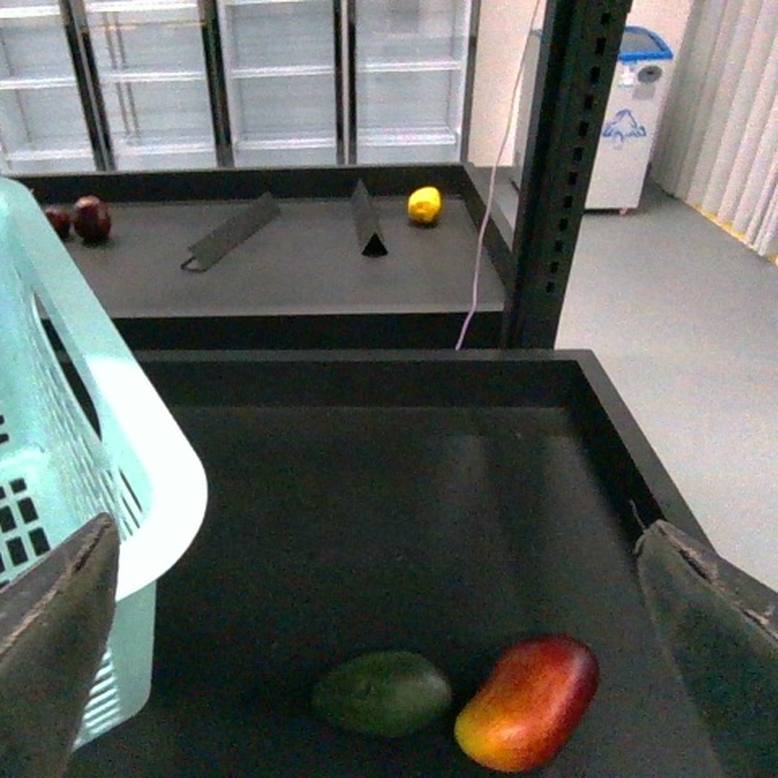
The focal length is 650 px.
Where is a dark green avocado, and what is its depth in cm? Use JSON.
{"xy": [383, 692], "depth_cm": 45.2}
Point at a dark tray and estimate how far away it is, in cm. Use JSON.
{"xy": [375, 470], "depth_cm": 72.0}
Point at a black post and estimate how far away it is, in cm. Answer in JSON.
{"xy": [569, 162], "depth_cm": 67.7}
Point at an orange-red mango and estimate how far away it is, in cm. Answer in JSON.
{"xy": [524, 702], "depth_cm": 43.2}
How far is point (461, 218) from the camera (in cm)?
136.7
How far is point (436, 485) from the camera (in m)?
0.699
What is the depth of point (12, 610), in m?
0.075
